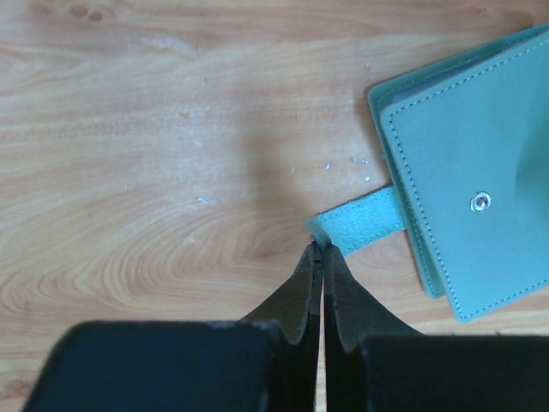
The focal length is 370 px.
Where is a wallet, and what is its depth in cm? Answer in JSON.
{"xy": [474, 119], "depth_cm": 14.0}
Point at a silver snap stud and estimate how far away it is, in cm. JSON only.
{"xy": [481, 197], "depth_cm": 15.0}
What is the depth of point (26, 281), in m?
0.154
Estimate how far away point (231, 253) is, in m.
0.163
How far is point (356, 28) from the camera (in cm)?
14.0
